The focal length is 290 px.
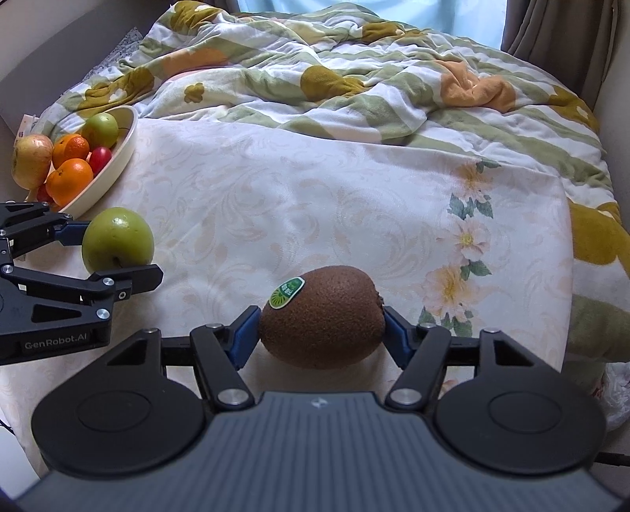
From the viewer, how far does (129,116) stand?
11.25 inches

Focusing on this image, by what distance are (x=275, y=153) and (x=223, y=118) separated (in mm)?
449

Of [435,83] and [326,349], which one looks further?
[435,83]

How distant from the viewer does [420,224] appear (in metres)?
0.194

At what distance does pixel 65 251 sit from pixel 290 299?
0.269 metres

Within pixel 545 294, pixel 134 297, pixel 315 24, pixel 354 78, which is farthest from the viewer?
pixel 315 24

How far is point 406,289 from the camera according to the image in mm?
172

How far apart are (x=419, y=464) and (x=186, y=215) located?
228mm

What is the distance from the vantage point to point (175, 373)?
0.470ft

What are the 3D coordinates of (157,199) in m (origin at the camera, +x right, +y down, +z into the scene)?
(-0.145, -0.039, 0.236)

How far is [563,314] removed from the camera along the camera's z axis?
0.434 ft

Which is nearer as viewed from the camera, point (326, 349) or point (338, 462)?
point (338, 462)

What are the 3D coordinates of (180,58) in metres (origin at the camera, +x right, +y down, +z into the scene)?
(-0.428, -0.576, 0.714)

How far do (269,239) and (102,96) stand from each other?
1.035 meters

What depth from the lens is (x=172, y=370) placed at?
0.472ft

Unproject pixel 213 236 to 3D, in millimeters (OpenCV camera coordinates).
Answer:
(-76, -4, 207)

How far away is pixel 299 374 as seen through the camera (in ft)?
0.499

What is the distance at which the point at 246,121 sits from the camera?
22.58 inches

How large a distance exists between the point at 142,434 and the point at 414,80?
2.120 feet

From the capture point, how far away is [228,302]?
0.587ft

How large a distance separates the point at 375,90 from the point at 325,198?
393 mm

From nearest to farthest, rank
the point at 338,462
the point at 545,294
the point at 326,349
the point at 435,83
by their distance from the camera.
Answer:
the point at 338,462, the point at 326,349, the point at 545,294, the point at 435,83

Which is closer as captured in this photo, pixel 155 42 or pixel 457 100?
pixel 457 100
